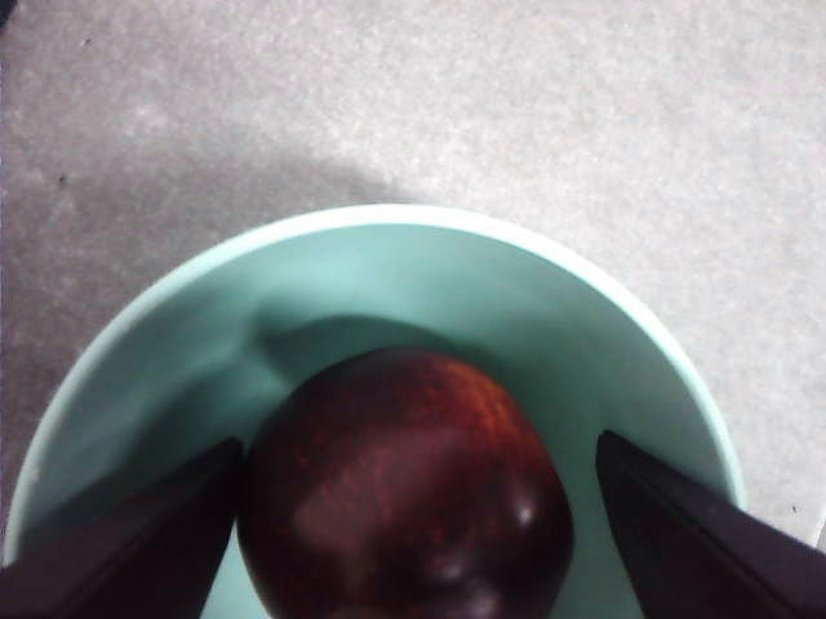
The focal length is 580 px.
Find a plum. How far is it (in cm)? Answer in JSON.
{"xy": [407, 482], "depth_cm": 9.5}
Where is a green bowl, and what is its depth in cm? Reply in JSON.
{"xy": [389, 277], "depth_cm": 12.4}
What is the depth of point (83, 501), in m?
0.097
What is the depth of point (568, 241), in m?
0.160
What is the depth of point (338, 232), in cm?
10.1
